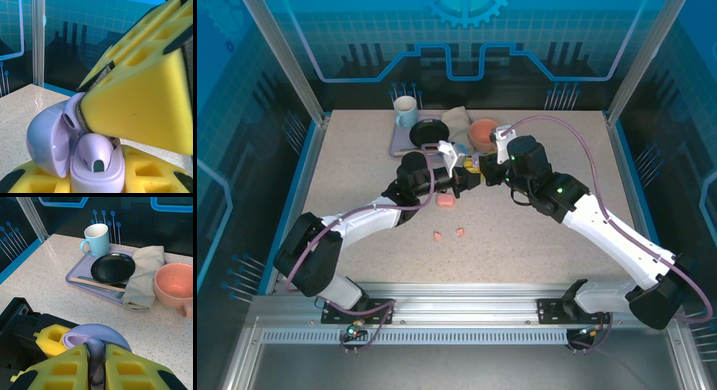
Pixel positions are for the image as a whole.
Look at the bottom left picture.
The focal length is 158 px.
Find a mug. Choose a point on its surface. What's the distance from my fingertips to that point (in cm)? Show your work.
Where the fingertips would meet: pixel (96, 353), depth ~ 9.3 cm
Mug: pixel (97, 239), depth ~ 52.1 cm
Forward = object depth - fingertip depth = 52.1 - 9.3 = 42.8 cm
Right of the fingertips ~ 0.9 cm
Down from the fingertips ~ -21.9 cm
Straight-line distance = sqrt(forward**2 + right**2 + down**2) = sqrt(42.8**2 + 0.9**2 + (-21.9)**2) = 48.1 cm
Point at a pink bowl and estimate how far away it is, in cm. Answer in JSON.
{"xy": [180, 283], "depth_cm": 43.8}
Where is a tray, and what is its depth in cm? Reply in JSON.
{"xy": [72, 274], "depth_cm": 57.8}
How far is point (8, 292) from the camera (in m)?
0.60
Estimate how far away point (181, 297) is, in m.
0.43
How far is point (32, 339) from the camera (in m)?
0.11
